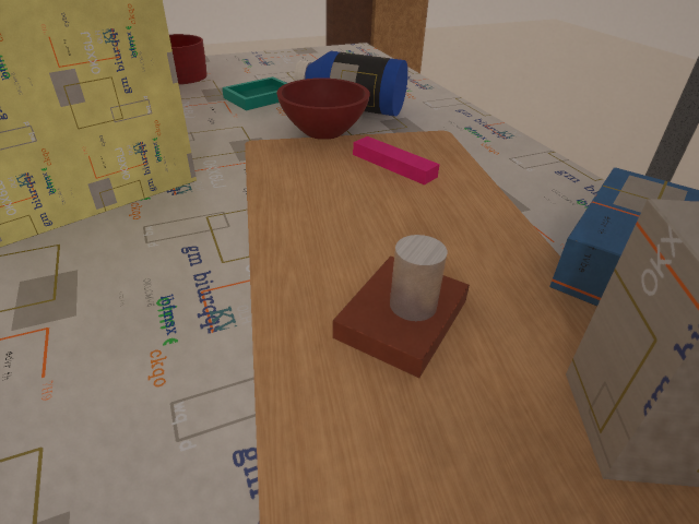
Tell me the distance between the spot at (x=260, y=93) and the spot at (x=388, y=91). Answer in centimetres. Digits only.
17
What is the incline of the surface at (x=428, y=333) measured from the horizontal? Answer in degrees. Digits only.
0
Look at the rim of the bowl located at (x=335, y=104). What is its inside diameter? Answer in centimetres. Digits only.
8
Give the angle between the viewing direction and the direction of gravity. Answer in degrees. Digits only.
52
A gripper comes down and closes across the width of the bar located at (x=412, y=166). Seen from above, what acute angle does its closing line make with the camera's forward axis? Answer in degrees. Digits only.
43
